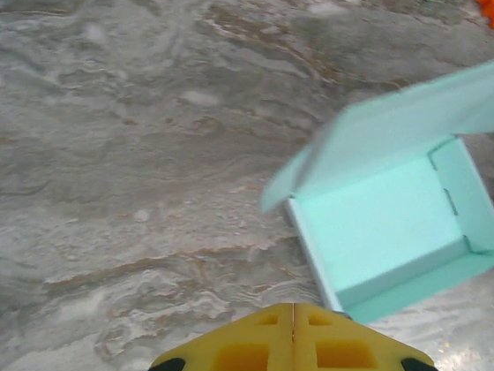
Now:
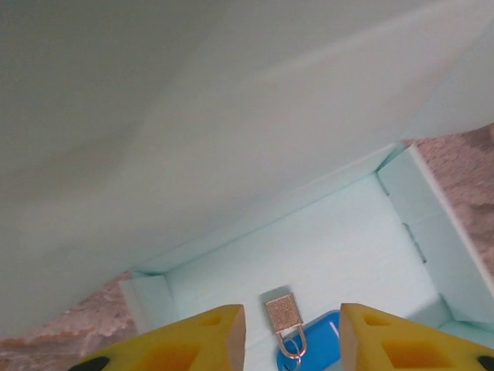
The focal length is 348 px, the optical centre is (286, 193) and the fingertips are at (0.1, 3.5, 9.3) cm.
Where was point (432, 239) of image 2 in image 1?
[463, 199]
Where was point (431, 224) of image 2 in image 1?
[464, 189]
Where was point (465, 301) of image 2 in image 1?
[481, 237]
